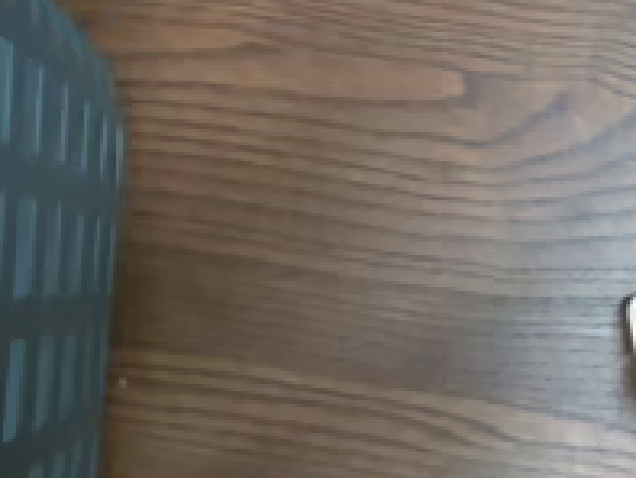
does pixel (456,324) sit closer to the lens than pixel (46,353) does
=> no
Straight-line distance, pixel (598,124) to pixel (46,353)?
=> roughly 21.9 centimetres
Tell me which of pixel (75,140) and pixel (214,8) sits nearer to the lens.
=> Should be pixel (75,140).
